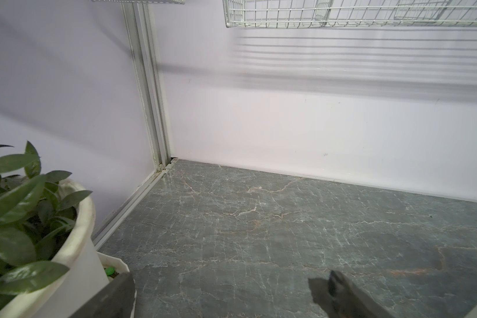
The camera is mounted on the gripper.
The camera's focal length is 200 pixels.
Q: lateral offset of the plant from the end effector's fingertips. 4.2 inches left
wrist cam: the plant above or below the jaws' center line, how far 1.0 inches up
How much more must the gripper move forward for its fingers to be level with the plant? 0.5 inches
